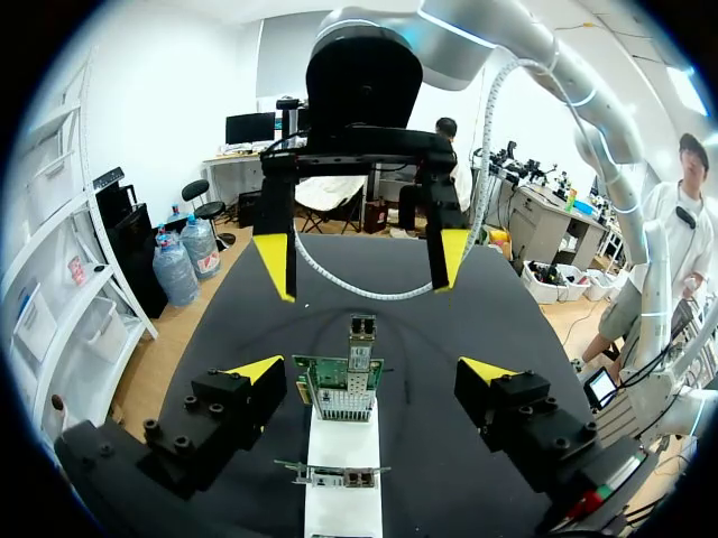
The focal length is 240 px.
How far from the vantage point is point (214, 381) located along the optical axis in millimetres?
64

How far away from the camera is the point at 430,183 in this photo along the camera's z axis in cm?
14.8

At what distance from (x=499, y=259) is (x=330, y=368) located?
57.8cm

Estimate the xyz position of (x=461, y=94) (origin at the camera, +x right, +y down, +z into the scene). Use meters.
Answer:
(1.107, -2.170, 2.081)

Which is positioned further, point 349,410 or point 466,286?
point 466,286

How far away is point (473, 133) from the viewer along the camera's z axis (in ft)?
7.739

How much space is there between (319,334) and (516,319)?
0.375 meters

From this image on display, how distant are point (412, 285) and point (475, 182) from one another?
7.565 feet

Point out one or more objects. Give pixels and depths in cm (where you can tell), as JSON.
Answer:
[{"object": "optical module", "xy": [361, 332]}, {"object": "card", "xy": [337, 388], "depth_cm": 17.8}]

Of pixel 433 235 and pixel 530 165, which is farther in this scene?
pixel 530 165

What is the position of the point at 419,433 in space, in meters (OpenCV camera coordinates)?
(0.060, 0.195, 0.237)

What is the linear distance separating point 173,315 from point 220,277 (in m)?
0.493

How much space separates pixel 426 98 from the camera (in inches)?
85.00

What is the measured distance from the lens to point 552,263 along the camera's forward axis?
1.733m

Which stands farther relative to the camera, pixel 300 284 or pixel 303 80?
pixel 303 80

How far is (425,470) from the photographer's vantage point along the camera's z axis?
7.74 inches

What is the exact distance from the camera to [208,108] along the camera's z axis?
161.4 cm

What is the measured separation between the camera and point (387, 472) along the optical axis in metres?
0.194
